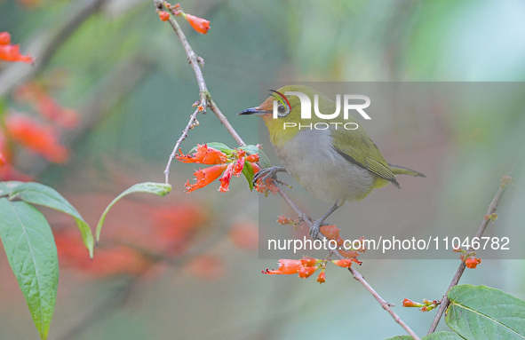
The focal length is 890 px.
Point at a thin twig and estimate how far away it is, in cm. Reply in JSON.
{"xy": [463, 264], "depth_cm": 42.2}
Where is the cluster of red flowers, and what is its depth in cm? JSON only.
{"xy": [307, 267], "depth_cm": 43.0}
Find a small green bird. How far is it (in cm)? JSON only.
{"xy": [324, 151], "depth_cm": 53.3}
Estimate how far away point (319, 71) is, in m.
0.64
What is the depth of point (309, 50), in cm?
62.6
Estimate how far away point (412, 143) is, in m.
0.67
